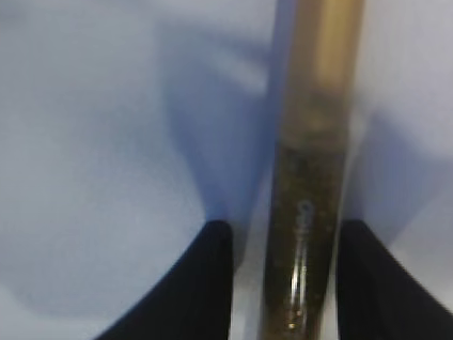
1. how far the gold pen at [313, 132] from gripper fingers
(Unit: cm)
3.9 cm
